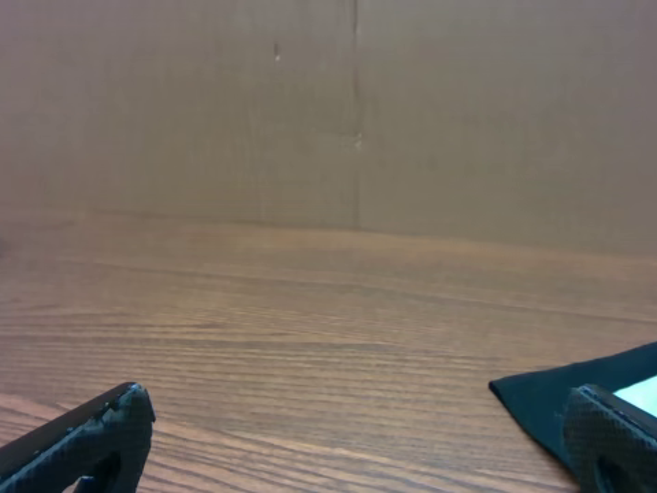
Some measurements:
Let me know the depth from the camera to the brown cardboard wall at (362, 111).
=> ~22.4 in
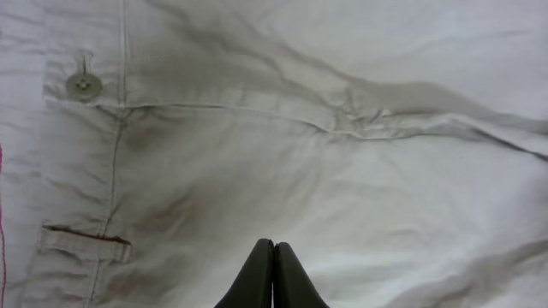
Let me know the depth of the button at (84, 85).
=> ~6.9 in
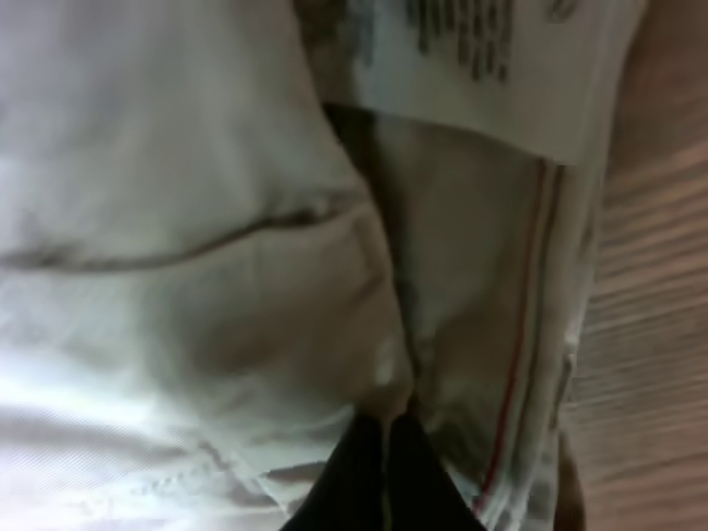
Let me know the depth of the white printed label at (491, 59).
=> ~2.8 in
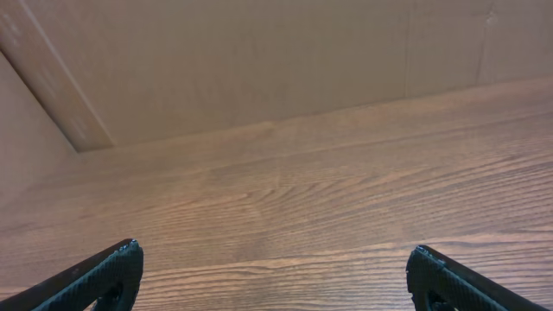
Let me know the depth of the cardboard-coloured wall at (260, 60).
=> ~21.4 in
